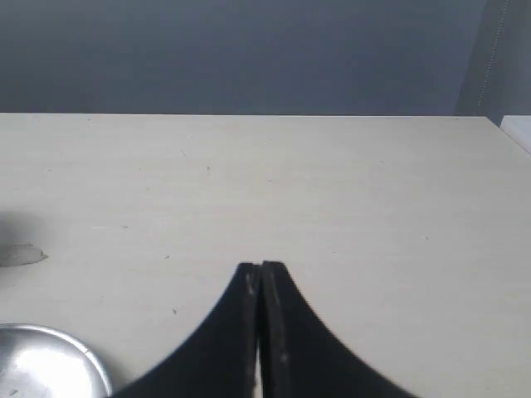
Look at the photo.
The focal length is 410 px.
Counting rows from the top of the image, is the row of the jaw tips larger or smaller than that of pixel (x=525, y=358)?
The row number is smaller for the jaw tips.
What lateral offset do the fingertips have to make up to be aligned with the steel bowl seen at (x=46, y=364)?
15.2 centimeters to the left, approximately.
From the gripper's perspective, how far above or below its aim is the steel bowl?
Nudge it 15.1 centimeters down.
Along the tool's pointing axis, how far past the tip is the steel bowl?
Roughly 12.9 centimeters.
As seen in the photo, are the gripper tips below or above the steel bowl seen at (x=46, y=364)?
The gripper tips appear above the steel bowl seen at (x=46, y=364) in the photo.
